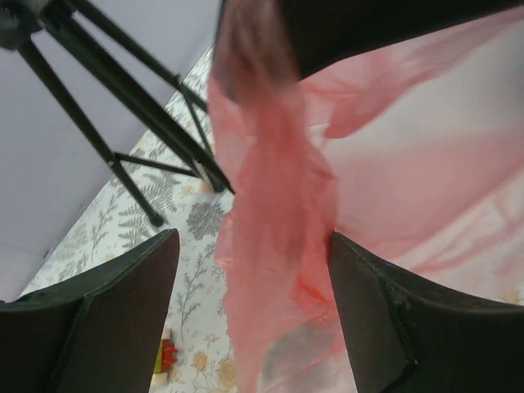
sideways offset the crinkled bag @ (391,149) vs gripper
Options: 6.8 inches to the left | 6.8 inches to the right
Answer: 6.8 inches to the right
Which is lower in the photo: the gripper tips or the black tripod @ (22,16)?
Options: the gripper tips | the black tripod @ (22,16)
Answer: the gripper tips
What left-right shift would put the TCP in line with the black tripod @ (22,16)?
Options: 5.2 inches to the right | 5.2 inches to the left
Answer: 5.2 inches to the left
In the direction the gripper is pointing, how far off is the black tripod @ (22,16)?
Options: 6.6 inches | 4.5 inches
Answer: 4.5 inches
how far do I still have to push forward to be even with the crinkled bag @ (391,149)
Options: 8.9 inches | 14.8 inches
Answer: 8.9 inches
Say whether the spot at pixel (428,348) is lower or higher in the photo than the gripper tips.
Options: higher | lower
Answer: lower
